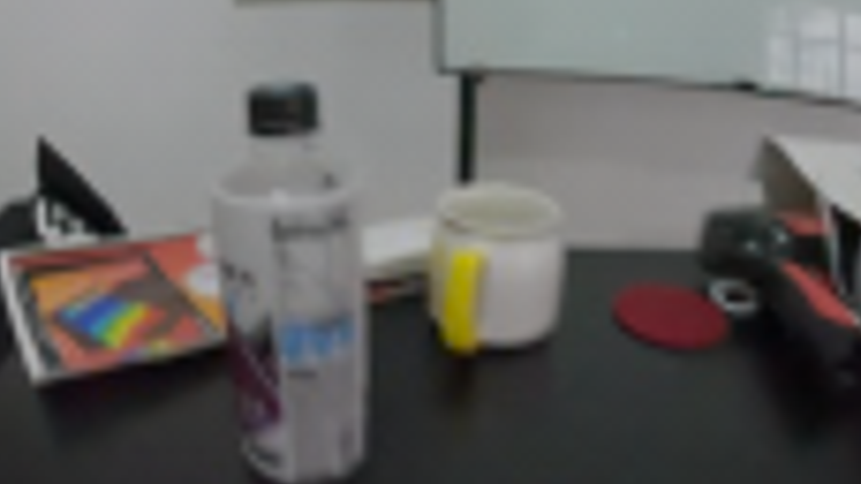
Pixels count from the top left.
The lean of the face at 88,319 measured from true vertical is 87°.
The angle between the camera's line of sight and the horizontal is 23°.
